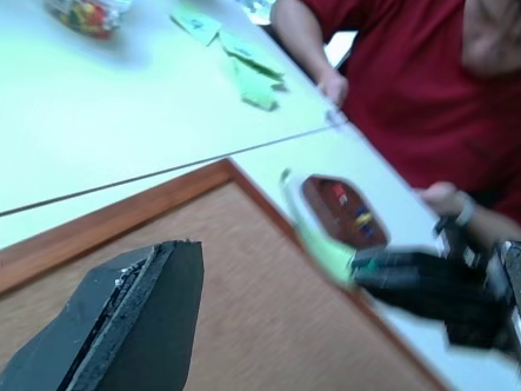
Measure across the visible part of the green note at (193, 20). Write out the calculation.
Physical size: about 5.1 cm
Endpoints: (176, 7), (214, 36)
Size in the image = sqrt((214 - 176)^2 + (36 - 7)^2) = 48 px
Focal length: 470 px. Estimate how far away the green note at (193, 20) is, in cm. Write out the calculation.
Depth = focal length * physical size / size in the image = 470 * 5.1 / 48 = 49.9 cm
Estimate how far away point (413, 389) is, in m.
0.344
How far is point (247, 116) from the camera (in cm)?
46.6
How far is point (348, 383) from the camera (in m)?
0.299
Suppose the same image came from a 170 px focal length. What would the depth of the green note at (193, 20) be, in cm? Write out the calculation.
Depth = focal length * physical size / size in the image = 170 * 5.1 / 48 = 18.1 cm
